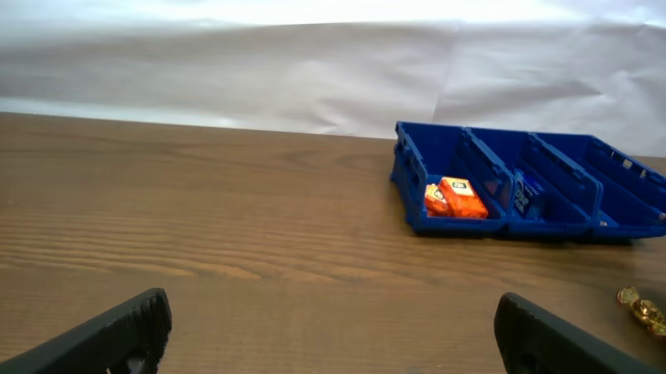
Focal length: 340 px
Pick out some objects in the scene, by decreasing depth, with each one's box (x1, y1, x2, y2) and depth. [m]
1. blue plastic bin: [391, 122, 513, 234], 0.487 m
2. blue box: [514, 168, 549, 219], 0.423 m
3. blue plastic bin: [470, 128, 601, 238], 0.391 m
4. orange box: [425, 184, 451, 216], 0.389 m
5. orange box: [439, 177, 488, 218], 0.382 m

